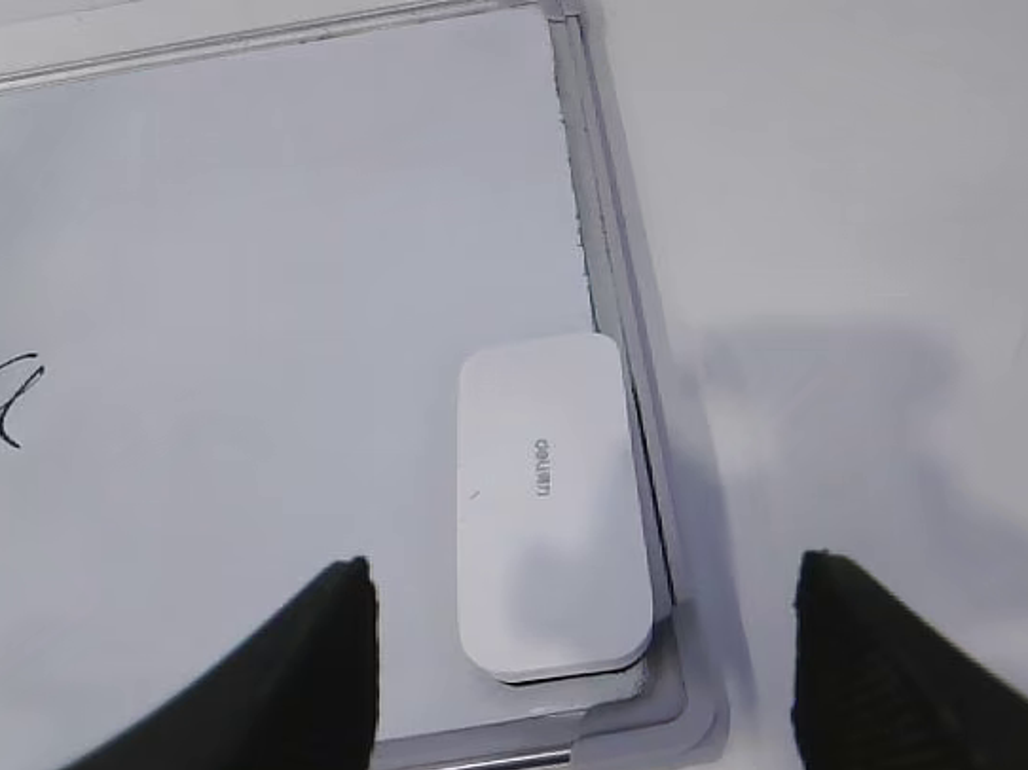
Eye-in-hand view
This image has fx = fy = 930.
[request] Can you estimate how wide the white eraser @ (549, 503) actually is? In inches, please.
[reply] 2.3 in, roughly.
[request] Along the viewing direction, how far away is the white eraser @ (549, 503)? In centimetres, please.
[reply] Its depth is about 29.2 cm.
